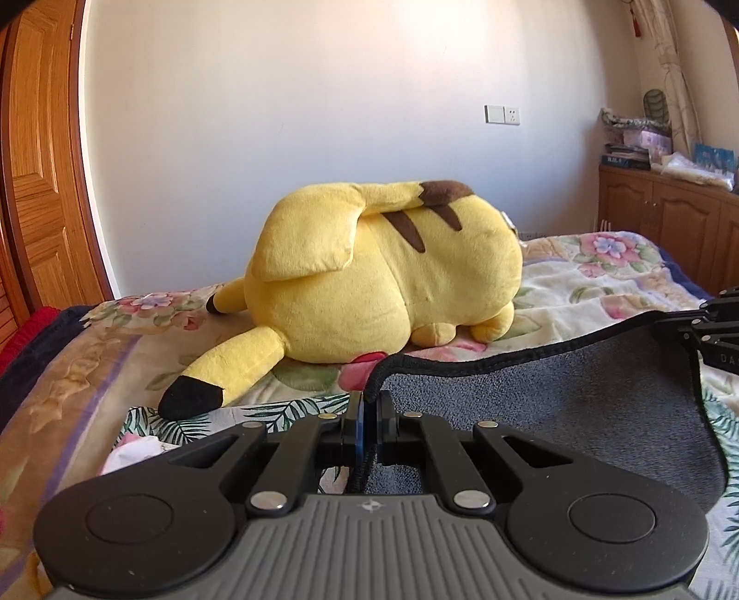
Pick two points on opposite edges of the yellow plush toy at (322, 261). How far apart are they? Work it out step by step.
Physical span ≈ 22.6 cm
Opposite edges: (304, 187), (348, 362)
Apparent span = √((348 - 304)² + (362 - 187)²) = 180 px
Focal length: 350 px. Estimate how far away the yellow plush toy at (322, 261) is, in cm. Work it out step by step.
Distance = focal length · physical span / apparent span = 350 · 22.6 / 180 = 43.9 cm
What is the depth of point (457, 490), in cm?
6.2
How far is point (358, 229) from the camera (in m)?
0.421
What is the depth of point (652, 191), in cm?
105.6
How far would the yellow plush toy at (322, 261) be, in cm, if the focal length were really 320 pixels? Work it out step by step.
Distance = focal length · physical span / apparent span = 320 · 22.6 / 180 = 40.2 cm
